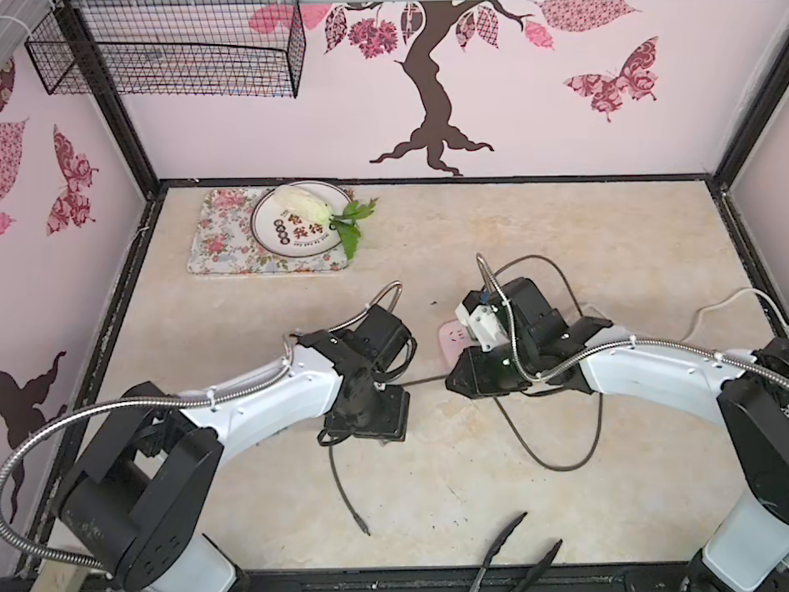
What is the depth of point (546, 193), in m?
1.22
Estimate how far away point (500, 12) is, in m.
1.01
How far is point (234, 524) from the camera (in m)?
0.83
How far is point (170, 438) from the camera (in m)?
0.49
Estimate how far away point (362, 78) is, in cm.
109.6
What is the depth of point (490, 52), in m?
1.07
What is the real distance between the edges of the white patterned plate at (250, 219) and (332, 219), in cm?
16.6
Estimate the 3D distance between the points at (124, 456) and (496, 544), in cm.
50.3
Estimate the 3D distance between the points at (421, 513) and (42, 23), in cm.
87.1
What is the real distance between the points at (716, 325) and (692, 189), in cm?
32.8
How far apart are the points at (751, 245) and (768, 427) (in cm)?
83.1
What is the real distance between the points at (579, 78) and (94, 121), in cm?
88.6
